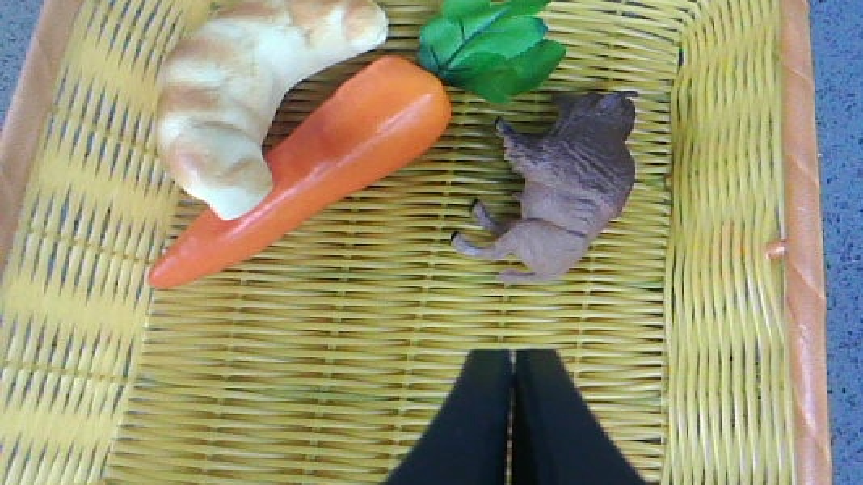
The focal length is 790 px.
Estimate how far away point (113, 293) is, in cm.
31.5
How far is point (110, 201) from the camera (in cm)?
31.5
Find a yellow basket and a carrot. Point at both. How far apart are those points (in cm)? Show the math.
Yellow basket: pixel (191, 430), depth ≈ 31.9 cm
Carrot: pixel (390, 112), depth ≈ 31.8 cm
Difference in the image plane ≈ 14.9 cm
Depth difference = 31.9 - 31.8 = 0.1 cm
Distance = √(difference in the image plane² + depth difference²) = √(14.9² + 0.1²) = 14.9 cm
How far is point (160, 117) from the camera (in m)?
0.305
